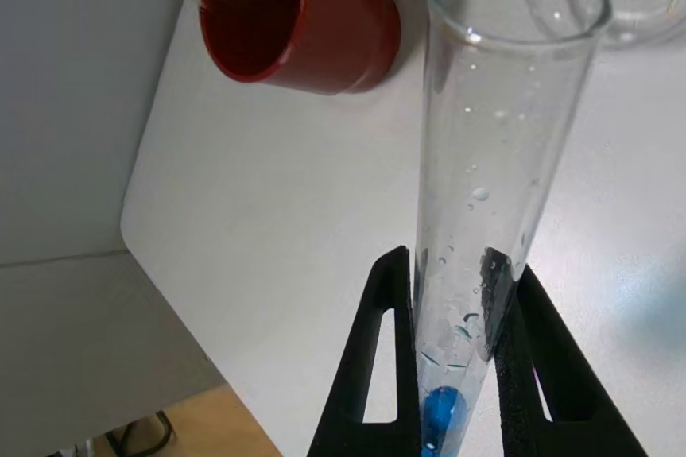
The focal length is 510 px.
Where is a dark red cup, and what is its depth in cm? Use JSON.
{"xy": [315, 46], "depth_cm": 26.0}
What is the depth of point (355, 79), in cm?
30.4
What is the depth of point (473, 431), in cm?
33.2
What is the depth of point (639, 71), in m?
0.247
